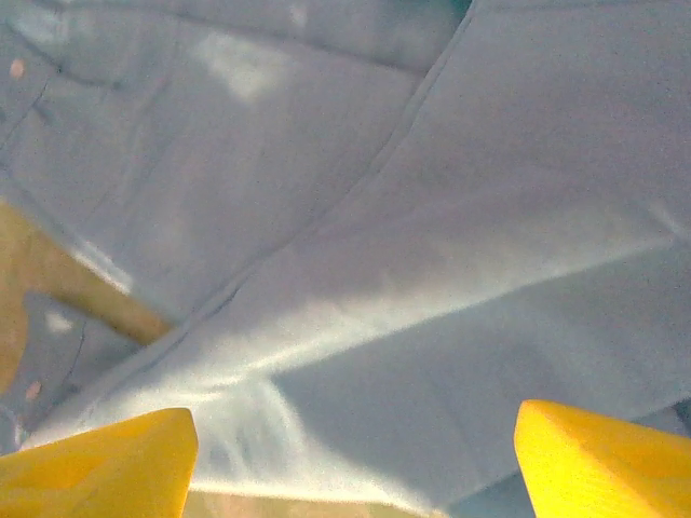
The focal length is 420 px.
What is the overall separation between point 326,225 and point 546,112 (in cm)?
11.1

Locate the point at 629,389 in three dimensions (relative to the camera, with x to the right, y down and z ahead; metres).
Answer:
(0.113, 0.052, 0.167)

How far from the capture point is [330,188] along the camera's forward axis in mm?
216

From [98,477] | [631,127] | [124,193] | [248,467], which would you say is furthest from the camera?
[124,193]

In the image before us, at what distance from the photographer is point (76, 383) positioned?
279mm

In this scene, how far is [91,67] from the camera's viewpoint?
0.956 ft

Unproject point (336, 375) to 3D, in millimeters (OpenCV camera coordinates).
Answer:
(-6, 54, 198)

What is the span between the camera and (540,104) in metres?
0.18

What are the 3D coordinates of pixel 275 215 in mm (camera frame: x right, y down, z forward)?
(-40, -24, 230)

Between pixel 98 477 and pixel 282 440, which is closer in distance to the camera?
pixel 98 477

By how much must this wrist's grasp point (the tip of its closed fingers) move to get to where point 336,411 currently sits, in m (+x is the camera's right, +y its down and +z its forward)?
(-0.007, 0.034, 0.103)

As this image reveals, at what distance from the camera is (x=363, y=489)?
18.5cm

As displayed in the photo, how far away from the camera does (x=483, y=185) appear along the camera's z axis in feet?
0.60

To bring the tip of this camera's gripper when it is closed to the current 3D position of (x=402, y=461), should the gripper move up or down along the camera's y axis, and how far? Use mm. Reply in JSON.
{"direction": "down", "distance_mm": 53}

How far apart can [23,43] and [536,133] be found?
366 mm

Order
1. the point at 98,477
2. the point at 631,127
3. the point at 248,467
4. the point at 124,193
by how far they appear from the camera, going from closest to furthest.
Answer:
the point at 98,477 → the point at 631,127 → the point at 248,467 → the point at 124,193

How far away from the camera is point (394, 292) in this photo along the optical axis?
182 millimetres

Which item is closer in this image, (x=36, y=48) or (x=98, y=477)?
(x=98, y=477)

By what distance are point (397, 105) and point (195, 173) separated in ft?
0.42

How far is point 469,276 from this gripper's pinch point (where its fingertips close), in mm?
101

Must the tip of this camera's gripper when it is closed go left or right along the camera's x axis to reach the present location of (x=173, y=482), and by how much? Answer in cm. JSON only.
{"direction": "left", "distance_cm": 3.7}

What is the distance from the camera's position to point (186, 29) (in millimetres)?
260

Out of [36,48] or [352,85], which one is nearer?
[352,85]

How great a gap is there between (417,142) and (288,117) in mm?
73

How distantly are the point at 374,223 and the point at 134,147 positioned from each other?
0.18 m

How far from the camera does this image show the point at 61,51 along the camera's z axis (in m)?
0.30
